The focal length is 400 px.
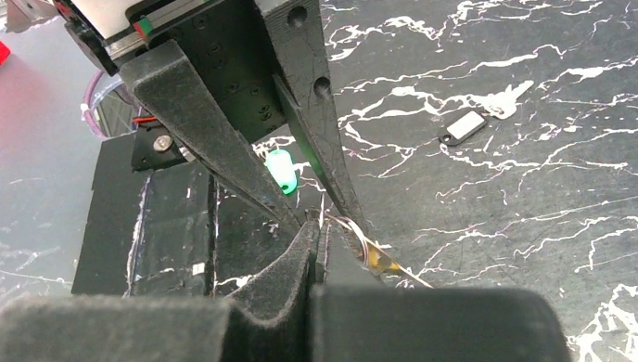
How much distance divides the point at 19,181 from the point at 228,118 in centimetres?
37.8

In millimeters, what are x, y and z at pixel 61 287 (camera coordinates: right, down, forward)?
(-218, 90, 350)

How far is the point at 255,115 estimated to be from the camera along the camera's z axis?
0.638ft

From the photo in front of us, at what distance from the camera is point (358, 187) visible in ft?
1.094

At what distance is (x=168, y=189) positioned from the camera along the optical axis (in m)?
0.385

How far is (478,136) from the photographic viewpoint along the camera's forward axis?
33.1cm

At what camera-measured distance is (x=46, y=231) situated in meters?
0.390

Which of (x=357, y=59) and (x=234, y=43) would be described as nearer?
(x=234, y=43)

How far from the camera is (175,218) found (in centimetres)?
36.4

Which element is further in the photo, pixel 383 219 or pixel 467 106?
pixel 467 106

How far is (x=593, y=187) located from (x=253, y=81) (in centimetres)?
26.0

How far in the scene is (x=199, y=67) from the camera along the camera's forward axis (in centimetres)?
15.7

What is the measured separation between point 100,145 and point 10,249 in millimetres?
127

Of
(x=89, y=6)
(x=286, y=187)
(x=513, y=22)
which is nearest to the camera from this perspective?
(x=89, y=6)

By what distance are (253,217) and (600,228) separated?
0.262 m

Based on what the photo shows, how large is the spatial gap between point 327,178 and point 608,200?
22.5 centimetres

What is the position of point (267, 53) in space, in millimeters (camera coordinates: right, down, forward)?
(-20, -51, 163)

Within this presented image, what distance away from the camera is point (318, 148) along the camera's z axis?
0.177m

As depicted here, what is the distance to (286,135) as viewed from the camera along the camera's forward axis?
1.261ft

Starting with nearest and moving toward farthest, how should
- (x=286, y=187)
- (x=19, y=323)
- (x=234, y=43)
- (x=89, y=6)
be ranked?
(x=19, y=323), (x=89, y=6), (x=234, y=43), (x=286, y=187)

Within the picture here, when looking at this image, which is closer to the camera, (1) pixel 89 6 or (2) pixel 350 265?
(2) pixel 350 265

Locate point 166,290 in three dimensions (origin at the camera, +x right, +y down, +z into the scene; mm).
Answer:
(-121, 87, 326)

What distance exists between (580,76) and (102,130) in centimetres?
48.3
